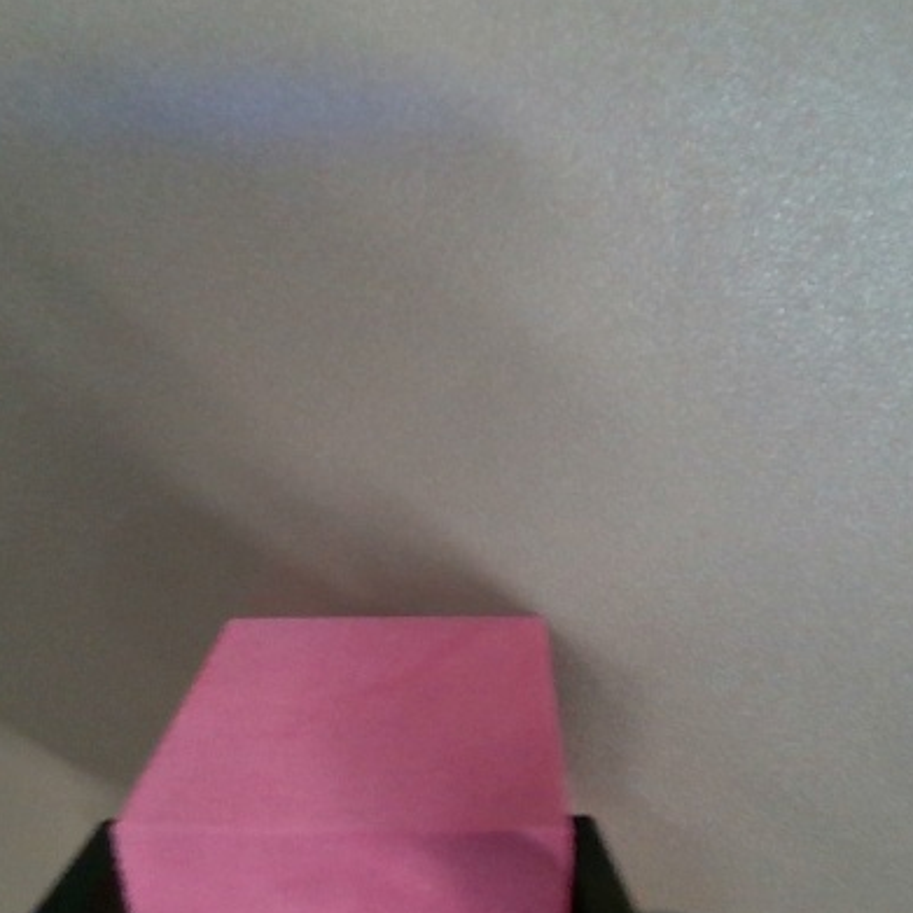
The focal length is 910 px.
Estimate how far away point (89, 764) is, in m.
0.183
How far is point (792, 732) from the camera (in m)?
0.167
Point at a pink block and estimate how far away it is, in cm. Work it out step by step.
Pixel: (344, 827)
Edges: (117, 846), (570, 846)
Span in the image = 570 - 117 = 453 px
Real span ≈ 5.6 cm
Depth = focal length × real span / span in the image = 910 × 5.6 / 453 = 11.2 cm
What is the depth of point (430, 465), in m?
0.156
